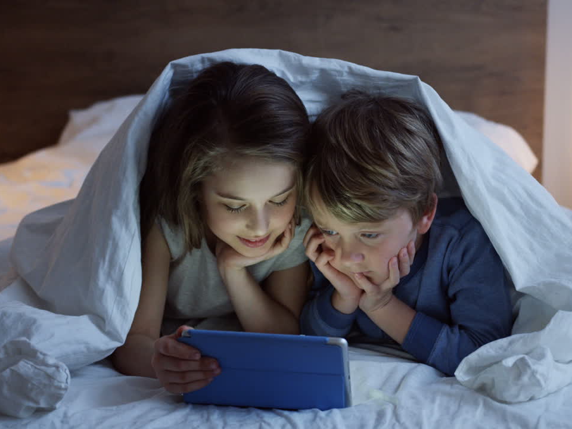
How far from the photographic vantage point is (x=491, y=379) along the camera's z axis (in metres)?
0.74

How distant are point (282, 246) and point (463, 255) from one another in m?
0.25

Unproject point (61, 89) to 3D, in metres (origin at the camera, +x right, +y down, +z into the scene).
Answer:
(-0.74, -0.41, 2.15)

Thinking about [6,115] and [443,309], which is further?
[6,115]

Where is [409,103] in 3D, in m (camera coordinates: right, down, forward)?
(0.17, -0.15, 0.88)

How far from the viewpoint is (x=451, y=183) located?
1.00 m

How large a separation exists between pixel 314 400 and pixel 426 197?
12.3 inches

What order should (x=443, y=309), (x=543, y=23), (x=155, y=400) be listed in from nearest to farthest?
(x=155, y=400) < (x=443, y=309) < (x=543, y=23)

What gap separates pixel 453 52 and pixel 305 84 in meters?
1.09

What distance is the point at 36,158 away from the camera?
1849 mm

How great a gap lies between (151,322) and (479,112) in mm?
1362

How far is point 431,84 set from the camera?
1.98 m

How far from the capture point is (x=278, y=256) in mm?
1013

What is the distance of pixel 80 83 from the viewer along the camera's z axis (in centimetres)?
213

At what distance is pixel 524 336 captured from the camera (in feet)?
2.55

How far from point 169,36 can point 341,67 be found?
123cm

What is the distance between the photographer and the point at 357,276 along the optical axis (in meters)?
0.87

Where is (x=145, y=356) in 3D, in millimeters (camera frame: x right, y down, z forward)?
(-197, 199, 917)

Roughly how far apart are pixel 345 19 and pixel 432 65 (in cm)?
30

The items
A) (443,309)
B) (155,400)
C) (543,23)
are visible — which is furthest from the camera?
(543,23)

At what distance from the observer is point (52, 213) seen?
3.77ft

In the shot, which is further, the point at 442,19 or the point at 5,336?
the point at 442,19

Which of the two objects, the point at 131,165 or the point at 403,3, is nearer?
the point at 131,165
